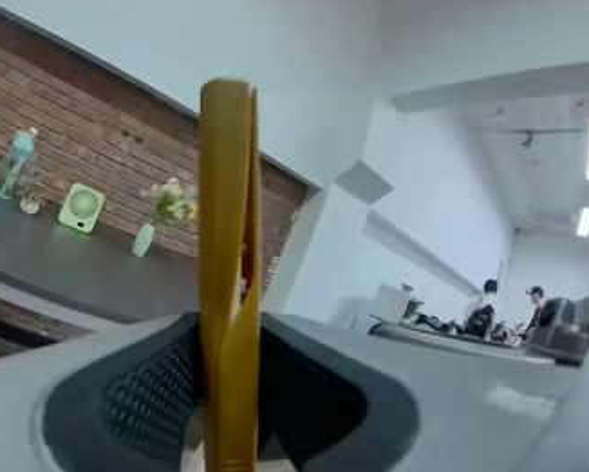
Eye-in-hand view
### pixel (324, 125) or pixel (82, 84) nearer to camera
pixel (82, 84)

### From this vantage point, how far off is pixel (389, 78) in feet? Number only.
5

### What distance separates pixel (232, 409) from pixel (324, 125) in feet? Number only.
5

